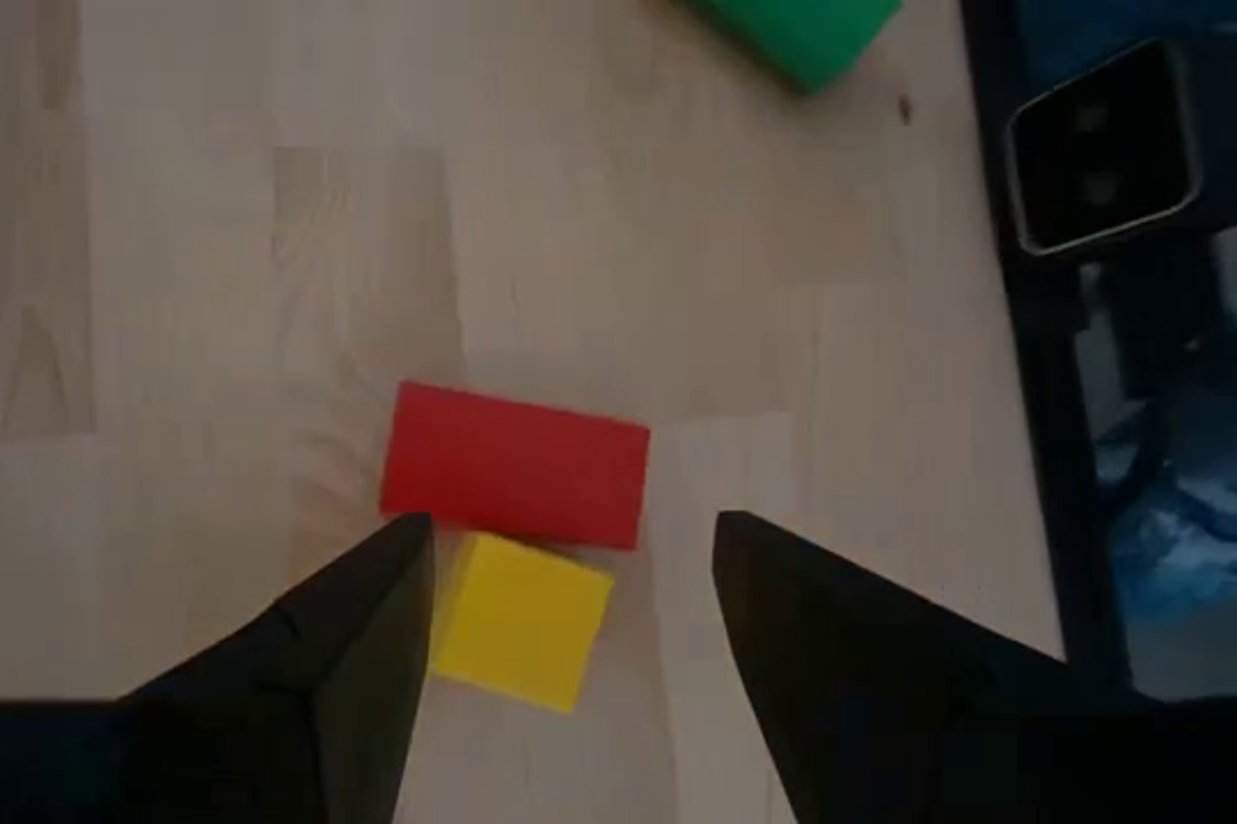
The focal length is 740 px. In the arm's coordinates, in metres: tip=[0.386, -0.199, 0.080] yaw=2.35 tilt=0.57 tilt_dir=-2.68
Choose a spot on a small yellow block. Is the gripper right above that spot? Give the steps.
Small yellow block: pixel (521, 619)
Spot straight below the gripper: (516, 552)
Offset right in the image ~ 0.002 m
Offset up in the image ~ -0.014 m
Image right, in the arm's axes = (cos(yaw), sin(yaw)) = (cos(2.35), sin(2.35)) = (-0.703, 0.711)
Image up, in the arm's axes = (-sin(yaw), cos(yaw)) = (-0.711, -0.703)
Move = offset right * image right + offset up * image up = 0.002 * (-0.703, 0.711) + (-0.014) * (-0.711, -0.703) = (0.009, 0.011) m
New position = tip + move = (0.386, -0.199) + (0.009, 0.011) = (0.395, -0.188) m
Length of the move = sqrt(0.009**2 + 0.011**2) = 0.014 m
Lined up (within 0.02 m)? 0.014 < 0.02, so yes
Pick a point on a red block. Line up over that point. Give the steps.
Red block: pixel (516, 465)
Spot straight below the gripper: (516, 552)
Offset right in the image ~ 0.004 m
Offset up in the image ~ 0.020 m
Image right, in the arm's axes = (cos(yaw), sin(yaw)) = (cos(2.35), sin(2.35)) = (-0.703, 0.711)
Image up, in the arm's axes = (-sin(yaw), cos(yaw)) = (-0.711, -0.703)
Move = offset right * image right + offset up * image up = 0.004 * (-0.703, 0.711) + 0.020 * (-0.711, -0.703) = (-0.017, -0.011) m
New position = tip + move = (0.386, -0.199) + (-0.017, -0.011) = (0.369, -0.210) m
Length of the move = sqrt((-0.017)**2 + (-0.011)**2) = 0.02025 m
Already lined up (within 0.02 m)? 0.02025 >= 0.02, so no
